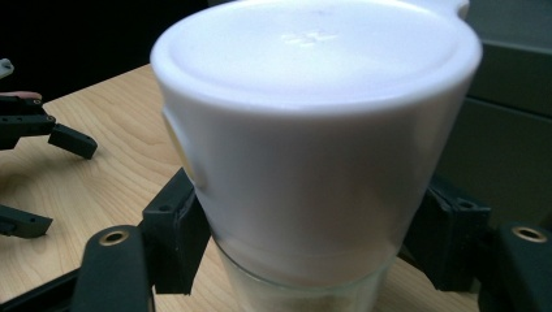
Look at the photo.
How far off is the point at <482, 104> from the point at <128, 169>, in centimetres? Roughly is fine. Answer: 25 centimetres
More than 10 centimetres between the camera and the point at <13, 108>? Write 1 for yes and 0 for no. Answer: 1
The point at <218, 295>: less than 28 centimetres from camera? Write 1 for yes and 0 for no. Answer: 1
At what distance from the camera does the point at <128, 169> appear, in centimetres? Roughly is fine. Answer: 24 centimetres
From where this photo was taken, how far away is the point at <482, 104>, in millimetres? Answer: 99 millimetres
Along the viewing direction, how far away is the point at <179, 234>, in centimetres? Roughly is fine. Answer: 7 centimetres
